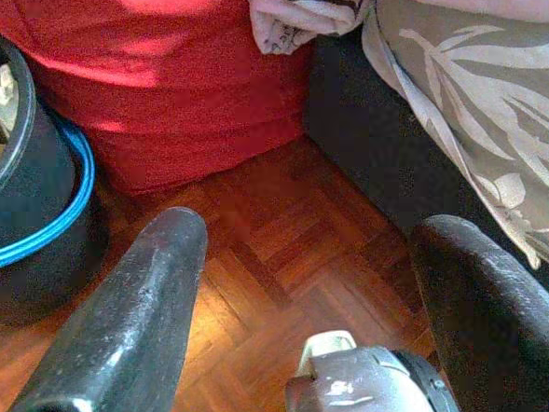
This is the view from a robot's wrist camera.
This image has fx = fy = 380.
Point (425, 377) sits 0.169 m from the camera.
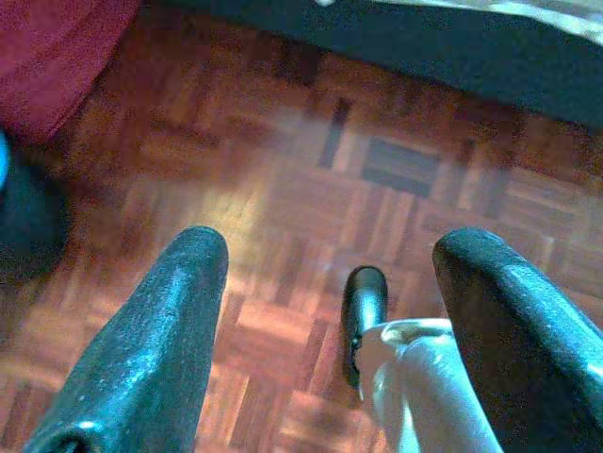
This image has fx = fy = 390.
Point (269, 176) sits 0.668 m from the camera.
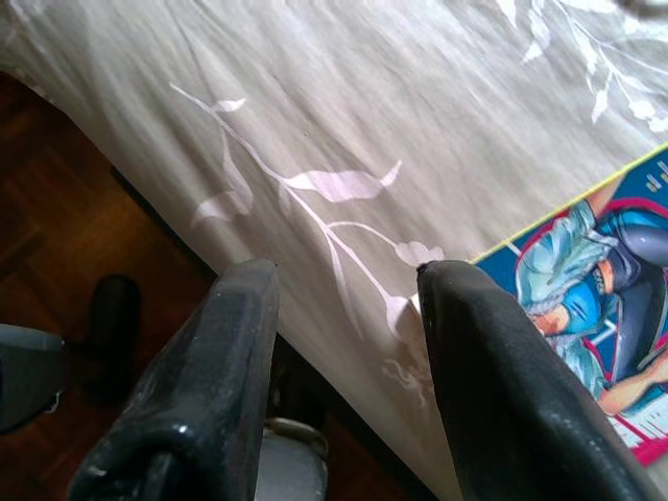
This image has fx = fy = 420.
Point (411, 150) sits 0.258 m from the camera.
